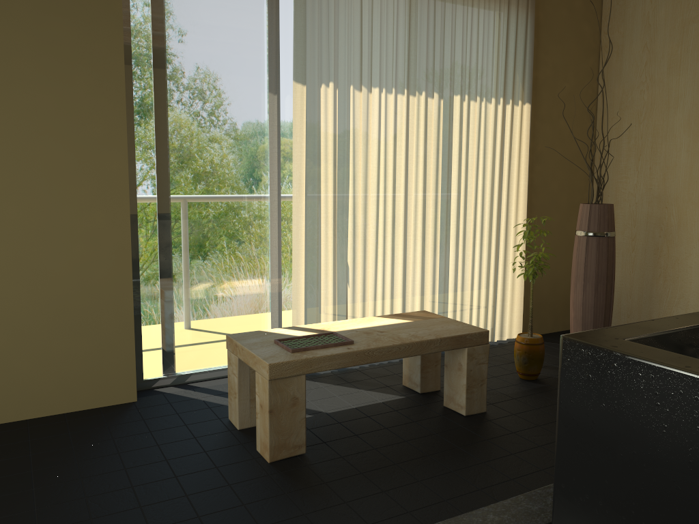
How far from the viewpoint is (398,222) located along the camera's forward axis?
3.62 metres

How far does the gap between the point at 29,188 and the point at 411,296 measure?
2168 millimetres

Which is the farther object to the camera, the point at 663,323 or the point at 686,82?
the point at 686,82

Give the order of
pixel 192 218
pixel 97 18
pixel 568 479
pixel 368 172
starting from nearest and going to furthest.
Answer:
pixel 568 479 < pixel 97 18 < pixel 192 218 < pixel 368 172

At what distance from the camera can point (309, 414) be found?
2.86 meters

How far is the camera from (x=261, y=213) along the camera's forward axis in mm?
3424

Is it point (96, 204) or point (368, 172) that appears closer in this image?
point (96, 204)

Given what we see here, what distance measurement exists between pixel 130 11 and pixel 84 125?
0.66 meters

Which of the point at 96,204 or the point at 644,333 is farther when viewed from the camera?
the point at 96,204

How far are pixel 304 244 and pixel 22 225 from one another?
4.50 feet

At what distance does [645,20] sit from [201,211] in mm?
3191

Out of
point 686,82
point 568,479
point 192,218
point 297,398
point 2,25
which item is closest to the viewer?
point 568,479

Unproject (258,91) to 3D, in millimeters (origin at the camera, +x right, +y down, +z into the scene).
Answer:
(-503, -893, 3340)

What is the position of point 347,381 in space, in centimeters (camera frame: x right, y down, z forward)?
(-1, 71, 335)

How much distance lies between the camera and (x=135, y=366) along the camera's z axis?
9.85 ft

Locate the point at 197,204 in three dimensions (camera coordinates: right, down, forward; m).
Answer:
(-0.81, -0.26, 3.24)

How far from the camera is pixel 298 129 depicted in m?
3.25

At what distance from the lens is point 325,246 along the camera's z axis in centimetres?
341

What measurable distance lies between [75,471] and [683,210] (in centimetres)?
374

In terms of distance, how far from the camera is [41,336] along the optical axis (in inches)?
109

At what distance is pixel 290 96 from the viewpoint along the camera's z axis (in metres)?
3.47

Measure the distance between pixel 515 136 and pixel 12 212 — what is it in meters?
2.97

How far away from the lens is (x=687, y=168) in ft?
12.7
